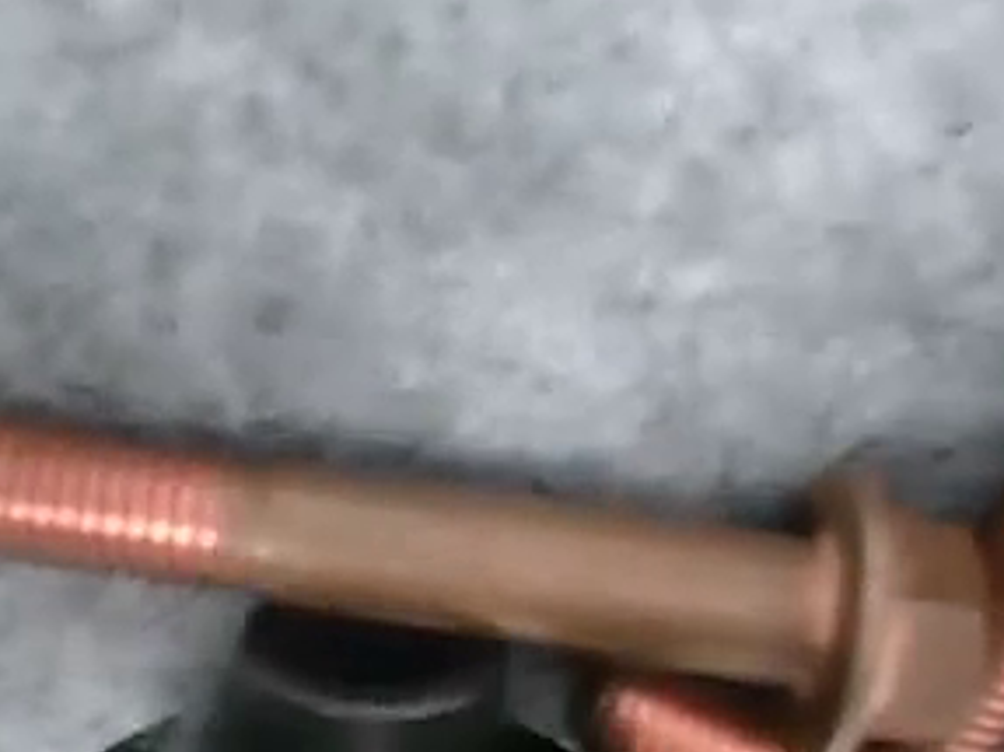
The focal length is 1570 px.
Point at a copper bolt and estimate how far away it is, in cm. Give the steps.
Pixel: (862, 613)
Endpoints: (9, 420), (985, 655)
Size in the image = √((985 - 9)² + (655 - 420)²) = 1004 px
Physical size ≈ 6.9 cm
Depth = focal length × physical size / size in the image = 1570 × 6.9 / 1004 = 10.8 cm
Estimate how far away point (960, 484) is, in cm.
10.9
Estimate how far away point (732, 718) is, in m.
0.12
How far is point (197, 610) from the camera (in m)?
0.12
